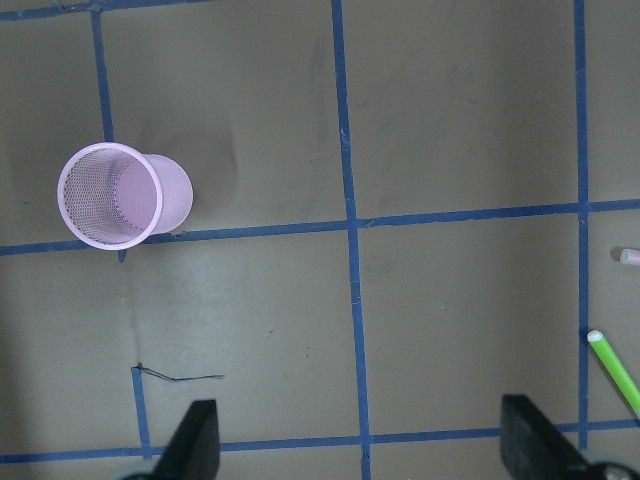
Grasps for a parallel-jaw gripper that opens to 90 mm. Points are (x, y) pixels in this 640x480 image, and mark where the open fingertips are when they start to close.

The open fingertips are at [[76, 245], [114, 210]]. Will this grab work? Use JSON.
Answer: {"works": true}

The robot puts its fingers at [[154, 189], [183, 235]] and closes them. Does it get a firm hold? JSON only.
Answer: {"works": false, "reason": "slips"}

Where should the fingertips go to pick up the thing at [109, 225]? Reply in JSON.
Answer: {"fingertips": [[109, 120], [121, 184]]}

